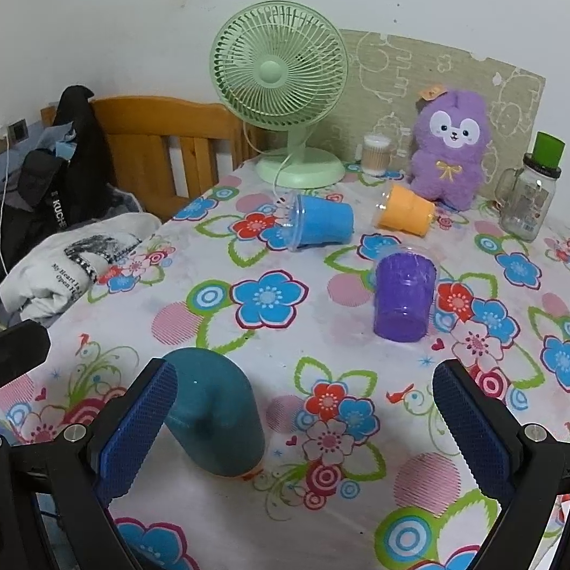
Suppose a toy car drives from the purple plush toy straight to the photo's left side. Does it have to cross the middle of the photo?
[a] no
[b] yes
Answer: b
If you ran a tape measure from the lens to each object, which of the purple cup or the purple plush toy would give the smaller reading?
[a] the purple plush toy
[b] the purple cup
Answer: b
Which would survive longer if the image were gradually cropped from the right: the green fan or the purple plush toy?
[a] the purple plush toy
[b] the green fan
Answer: b
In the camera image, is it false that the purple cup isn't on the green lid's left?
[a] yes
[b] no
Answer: a
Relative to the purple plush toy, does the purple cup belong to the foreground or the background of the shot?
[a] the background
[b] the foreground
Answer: b
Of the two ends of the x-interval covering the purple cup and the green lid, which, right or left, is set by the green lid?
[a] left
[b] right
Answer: b
